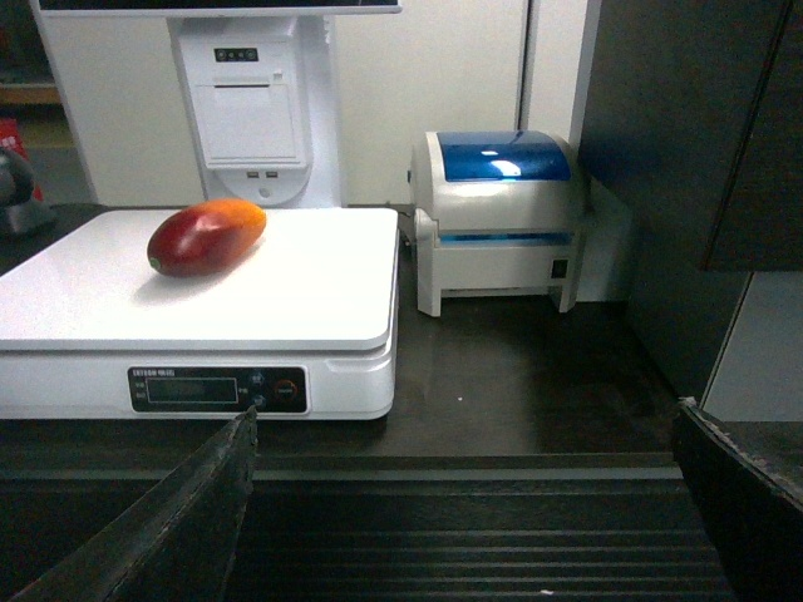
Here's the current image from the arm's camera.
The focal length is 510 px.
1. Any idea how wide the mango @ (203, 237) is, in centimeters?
6.3 centimeters.
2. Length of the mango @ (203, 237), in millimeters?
109 millimeters.
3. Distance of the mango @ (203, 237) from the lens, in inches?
16.4 inches.
